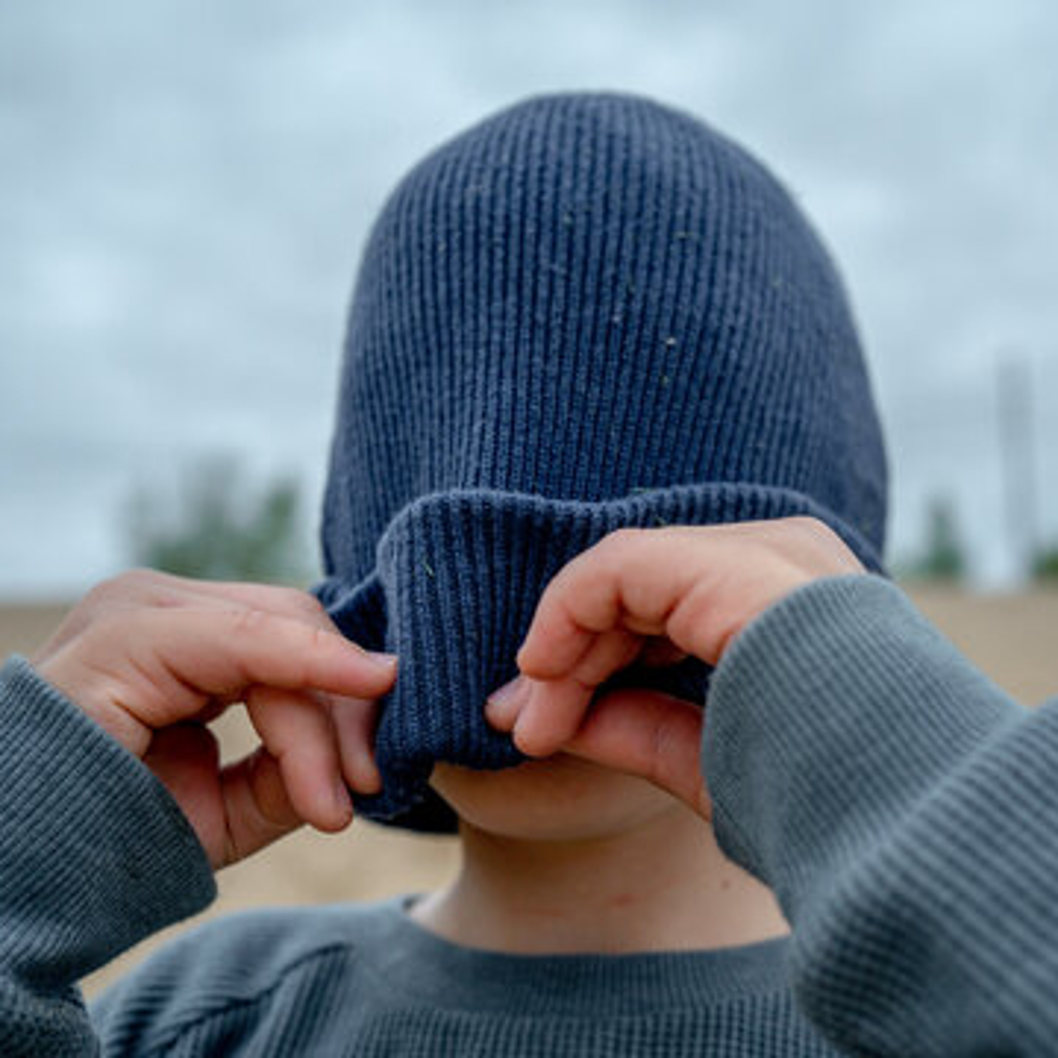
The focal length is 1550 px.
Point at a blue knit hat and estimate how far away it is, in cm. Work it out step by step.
Position in the image: (574, 401)
Edge pixels: (357, 806), (739, 148)
Size in pixels = sqrt((739 - 357)^2 + (806 - 148)^2) = 761 px
Actual size ≈ 26.0 cm
Distance from the camera = focal length * actual size / size in pixels = 1550 * 26.0 / 761 = 53.0 cm
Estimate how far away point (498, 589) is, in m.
0.481
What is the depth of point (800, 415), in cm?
54.7
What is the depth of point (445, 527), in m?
0.478
